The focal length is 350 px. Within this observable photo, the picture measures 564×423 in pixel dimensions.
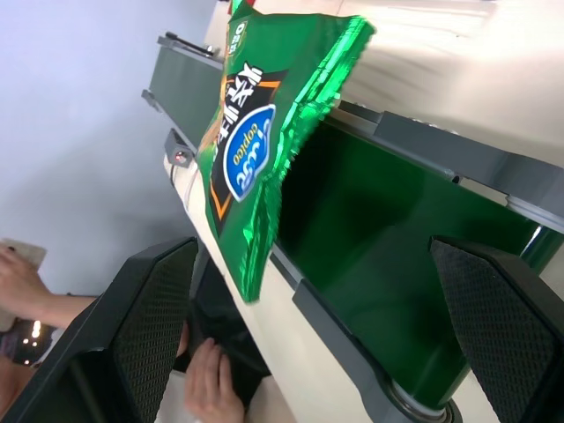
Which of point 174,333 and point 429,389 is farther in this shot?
point 429,389

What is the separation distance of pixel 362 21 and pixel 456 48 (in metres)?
0.14

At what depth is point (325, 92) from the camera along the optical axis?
0.11m

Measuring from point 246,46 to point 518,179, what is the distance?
13.4cm

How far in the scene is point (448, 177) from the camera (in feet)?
0.38

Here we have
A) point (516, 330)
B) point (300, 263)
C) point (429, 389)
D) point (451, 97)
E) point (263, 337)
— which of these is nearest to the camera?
point (516, 330)

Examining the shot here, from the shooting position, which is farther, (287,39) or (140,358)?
(287,39)

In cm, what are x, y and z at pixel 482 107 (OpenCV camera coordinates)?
(11.1, -6.0, 19.0)

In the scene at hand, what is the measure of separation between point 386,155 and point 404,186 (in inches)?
0.64

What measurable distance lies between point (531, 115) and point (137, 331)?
0.20m

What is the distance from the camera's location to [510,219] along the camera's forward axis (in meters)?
0.10

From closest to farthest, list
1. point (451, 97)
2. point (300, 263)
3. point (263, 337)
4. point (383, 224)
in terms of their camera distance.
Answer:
1. point (383, 224)
2. point (300, 263)
3. point (451, 97)
4. point (263, 337)

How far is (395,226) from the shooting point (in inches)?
4.92

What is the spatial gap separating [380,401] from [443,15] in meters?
0.23

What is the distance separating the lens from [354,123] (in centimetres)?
15.7

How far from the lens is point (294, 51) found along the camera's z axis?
0.13 m

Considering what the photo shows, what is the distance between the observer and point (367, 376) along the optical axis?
0.12m

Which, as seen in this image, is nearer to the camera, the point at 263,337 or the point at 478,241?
the point at 478,241

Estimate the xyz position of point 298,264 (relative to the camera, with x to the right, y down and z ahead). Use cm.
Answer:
(0.8, 2.5, 17.0)

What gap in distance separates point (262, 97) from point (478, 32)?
14.7 cm

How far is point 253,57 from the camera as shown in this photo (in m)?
0.16

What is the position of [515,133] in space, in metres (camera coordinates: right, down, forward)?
(0.119, -0.041, 0.174)

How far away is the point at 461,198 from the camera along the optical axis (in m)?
0.11
